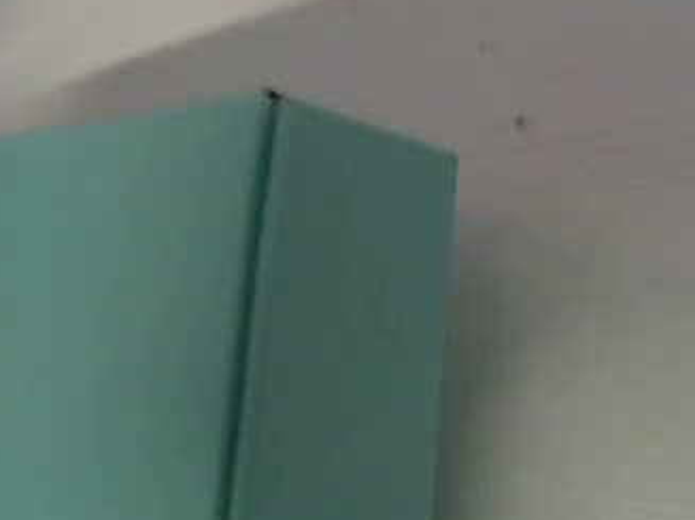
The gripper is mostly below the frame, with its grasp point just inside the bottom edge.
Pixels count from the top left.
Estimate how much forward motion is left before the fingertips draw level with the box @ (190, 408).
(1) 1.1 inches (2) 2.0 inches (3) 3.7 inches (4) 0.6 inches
4
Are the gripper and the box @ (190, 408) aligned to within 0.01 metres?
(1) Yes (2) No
2
